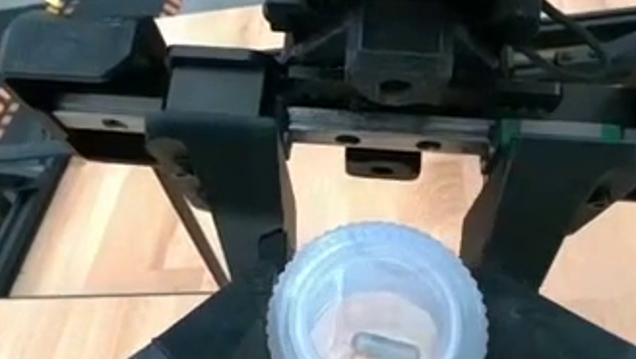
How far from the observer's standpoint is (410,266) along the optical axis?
0.087 metres

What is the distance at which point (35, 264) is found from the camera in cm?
49.0

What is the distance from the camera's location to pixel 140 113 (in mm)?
148

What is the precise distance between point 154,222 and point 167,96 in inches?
14.90

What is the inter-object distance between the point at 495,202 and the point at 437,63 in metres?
0.032

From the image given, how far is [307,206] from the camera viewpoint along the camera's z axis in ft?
1.559

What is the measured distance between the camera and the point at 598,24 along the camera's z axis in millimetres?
509

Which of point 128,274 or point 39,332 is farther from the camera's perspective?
point 128,274

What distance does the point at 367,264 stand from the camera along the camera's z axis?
0.287 feet

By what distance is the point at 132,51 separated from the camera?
135 mm

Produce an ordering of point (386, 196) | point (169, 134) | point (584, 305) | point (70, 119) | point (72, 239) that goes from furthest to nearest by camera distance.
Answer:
point (72, 239) > point (386, 196) > point (584, 305) > point (70, 119) > point (169, 134)

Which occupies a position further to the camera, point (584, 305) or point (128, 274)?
point (128, 274)

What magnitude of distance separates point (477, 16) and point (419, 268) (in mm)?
68

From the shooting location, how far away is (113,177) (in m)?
0.539

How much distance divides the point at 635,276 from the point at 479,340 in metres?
0.349

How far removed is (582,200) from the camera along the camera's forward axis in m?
0.129

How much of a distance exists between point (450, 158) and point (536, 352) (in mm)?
410

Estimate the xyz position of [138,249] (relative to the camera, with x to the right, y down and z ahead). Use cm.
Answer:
(-13.8, 5.4, 48.0)

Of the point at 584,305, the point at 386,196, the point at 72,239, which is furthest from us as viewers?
the point at 72,239

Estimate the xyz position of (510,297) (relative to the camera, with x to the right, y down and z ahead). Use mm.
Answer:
(28, 17, 92)

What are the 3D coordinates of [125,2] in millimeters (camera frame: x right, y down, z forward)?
(-749, -682, 2432)

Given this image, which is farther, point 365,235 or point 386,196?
point 386,196

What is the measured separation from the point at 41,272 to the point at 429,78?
0.437 m
